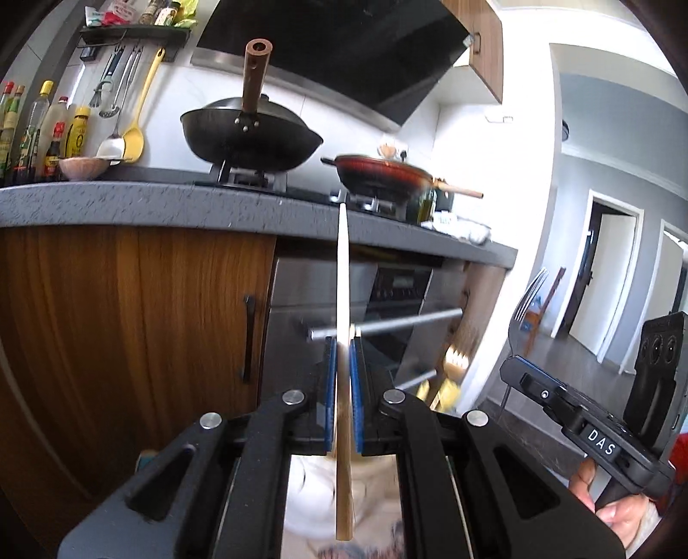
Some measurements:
(1) How far does pixel <118, 322> lie from the point of view of this shot?
Solution: Approx. 9.8 inches
(2) Which is at a greater distance from the camera, pixel <138, 236> or pixel <369, 501>?
Solution: Pixel <138, 236>
(3) Please report how much more distance separates the camera from pixel <474, 268> than from pixel <274, 418>.
Solution: Approx. 27.4 inches
(4) Where along the depth axis is pixel <265, 66>, counting from the camera?
Solution: Approx. 9.7 inches
